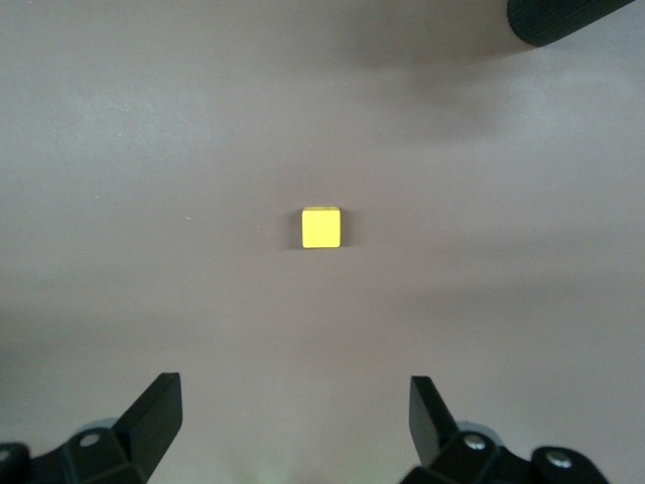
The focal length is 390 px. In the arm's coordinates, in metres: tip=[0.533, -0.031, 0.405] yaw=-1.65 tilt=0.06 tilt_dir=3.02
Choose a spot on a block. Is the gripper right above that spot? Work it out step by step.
Block: at (323, 227)
Going straight down, the gripper lands at: (314, 241)
Error right in the picture ≈ 0.012 m
Error up in the picture ≈ 0.019 m
Picture right, in the arm's axes = (cos(yaw), sin(yaw)) = (cos(-1.65), sin(-1.65)) = (-0.079, -0.997)
Picture up, in the arm's axes = (-sin(yaw), cos(yaw)) = (0.997, -0.079)
Move = error right · picture right + error up · picture up = 0.012 · (-0.079, -0.997) + 0.019 · (0.997, -0.079) = (0.018, -0.013) m
Goal = tip + move = (0.533, -0.031) + (0.018, -0.013) = (0.551, -0.044) m
Length of the move = √(0.018² + (-0.013)²) = 0.022 m
Lined up (within 0.02 m)? 0.022 ≥ 0.02, so no
